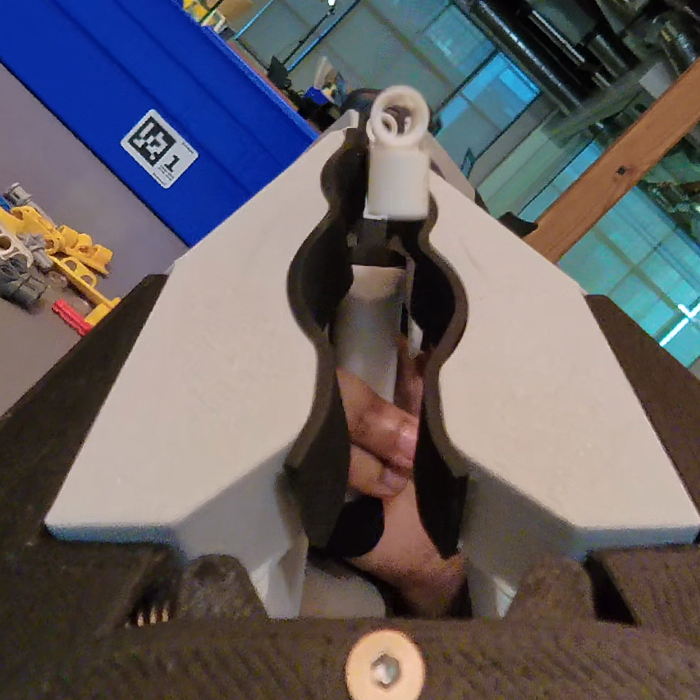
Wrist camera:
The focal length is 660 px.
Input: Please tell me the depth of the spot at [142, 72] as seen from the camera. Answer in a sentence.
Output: From where the picture was taken, the spot at [142, 72] is about 38 cm away.
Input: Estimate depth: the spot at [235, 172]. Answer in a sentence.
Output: Measured from the camera, the spot at [235, 172] is 39 cm away.
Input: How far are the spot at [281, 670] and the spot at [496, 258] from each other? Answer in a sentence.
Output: Taking depth into account, the spot at [281, 670] and the spot at [496, 258] are 6 cm apart.
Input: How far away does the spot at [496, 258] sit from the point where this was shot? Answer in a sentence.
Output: The distance between the lens and the spot at [496, 258] is 10 cm.
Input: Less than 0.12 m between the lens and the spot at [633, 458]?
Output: Yes
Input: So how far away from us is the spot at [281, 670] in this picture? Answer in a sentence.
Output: The camera sees the spot at [281, 670] at a depth of 6 cm.
